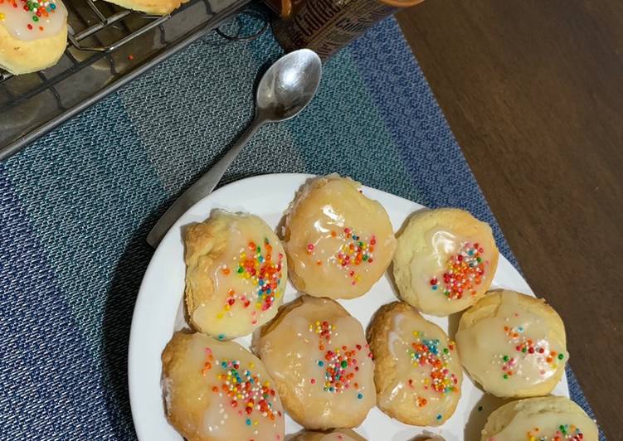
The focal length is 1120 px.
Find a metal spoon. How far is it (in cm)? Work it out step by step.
Position in the image: (270, 109)
Edge pixels: (150, 244), (316, 55)
Apparent span = √((316 − 150)² + (244 − 55)²) = 252 px
Physical span ≈ 14.3 cm
Distance = focal length × physical span ÷ apparent span = 1120 × 14.3 ÷ 252 = 63.6 cm
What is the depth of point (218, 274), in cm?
56.1
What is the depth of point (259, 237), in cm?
57.7
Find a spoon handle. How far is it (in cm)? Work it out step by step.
Position in the image: (200, 186)
Edge pixels: (148, 242), (263, 119)
Apparent span = √((263 − 148)² + (242 − 119)²) = 168 px
Physical span ≈ 9.0 cm
Distance = focal length × physical span ÷ apparent span = 1120 × 9.0 ÷ 168 = 60.0 cm
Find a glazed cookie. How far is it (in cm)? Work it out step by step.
Position in the image: (318, 364)
Edge pixels: (289, 304), (350, 427)
Apparent span = √((350 − 289)² + (427 − 304)²) = 137 px
Physical span ≈ 7.3 cm
Distance = focal length × physical span ÷ apparent span = 1120 × 7.3 ÷ 137 = 59.7 cm
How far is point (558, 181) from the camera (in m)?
0.781
